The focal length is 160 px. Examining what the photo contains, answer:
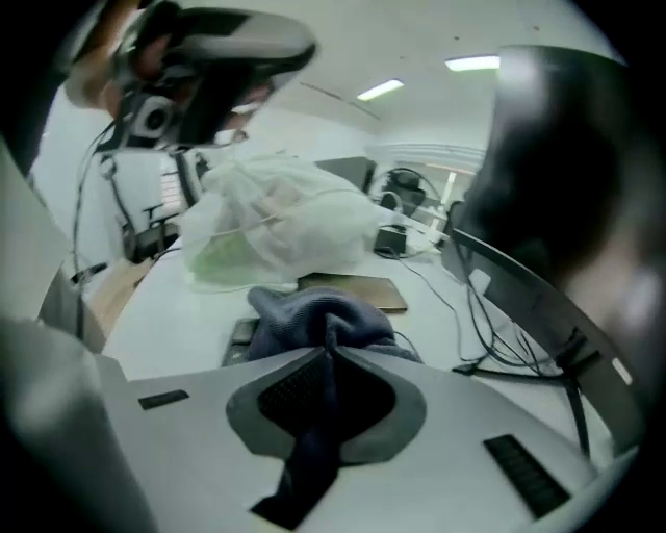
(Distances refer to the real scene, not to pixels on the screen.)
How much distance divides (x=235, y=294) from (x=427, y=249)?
0.43 m

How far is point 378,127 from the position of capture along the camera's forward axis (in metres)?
3.45

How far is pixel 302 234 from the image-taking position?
0.670 feet

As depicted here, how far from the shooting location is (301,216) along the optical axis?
0.20 meters

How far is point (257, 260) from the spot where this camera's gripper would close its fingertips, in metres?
0.14

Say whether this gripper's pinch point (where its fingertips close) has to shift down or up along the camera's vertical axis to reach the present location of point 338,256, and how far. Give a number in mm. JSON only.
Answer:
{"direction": "up", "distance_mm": 70}

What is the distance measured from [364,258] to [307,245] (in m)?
0.16

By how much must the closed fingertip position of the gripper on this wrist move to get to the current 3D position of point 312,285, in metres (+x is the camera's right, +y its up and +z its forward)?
(-0.021, 0.028, 0.107)

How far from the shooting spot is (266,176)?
0.20m

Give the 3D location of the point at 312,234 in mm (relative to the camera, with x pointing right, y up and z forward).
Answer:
(-28, 44, 209)

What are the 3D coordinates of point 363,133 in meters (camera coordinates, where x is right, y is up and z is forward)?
(0.832, 3.635, 3.469)

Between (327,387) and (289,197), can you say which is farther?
(289,197)

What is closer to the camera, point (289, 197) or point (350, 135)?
point (289, 197)

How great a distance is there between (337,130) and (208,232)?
4.63 metres

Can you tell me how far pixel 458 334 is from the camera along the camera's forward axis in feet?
0.58

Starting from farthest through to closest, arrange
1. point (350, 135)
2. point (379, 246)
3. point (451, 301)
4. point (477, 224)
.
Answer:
point (350, 135)
point (379, 246)
point (451, 301)
point (477, 224)

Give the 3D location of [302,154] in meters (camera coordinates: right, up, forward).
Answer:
(-0.744, 2.737, 3.291)

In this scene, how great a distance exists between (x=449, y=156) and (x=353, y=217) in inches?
136.38

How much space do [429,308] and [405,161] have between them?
14.142 feet

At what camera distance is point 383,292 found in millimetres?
229

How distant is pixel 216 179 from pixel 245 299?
16.9 centimetres

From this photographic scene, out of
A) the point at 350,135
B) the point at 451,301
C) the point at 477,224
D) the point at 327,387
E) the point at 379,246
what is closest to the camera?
the point at 327,387

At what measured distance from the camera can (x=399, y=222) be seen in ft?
1.48

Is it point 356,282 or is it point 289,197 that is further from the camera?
point 356,282

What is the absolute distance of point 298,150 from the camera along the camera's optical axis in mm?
3208

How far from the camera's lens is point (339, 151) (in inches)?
139.37

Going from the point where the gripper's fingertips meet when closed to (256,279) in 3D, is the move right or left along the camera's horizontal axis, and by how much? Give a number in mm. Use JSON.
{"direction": "left", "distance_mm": 95}
